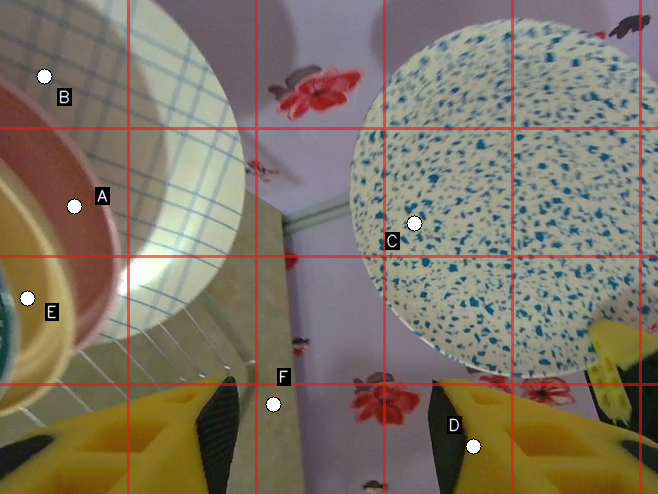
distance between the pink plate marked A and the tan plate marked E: 49 millimetres
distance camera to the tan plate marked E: 187 millimetres
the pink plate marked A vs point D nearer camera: point D
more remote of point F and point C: point F
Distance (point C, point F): 447 millimetres
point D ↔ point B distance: 288 millimetres
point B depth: 236 millimetres
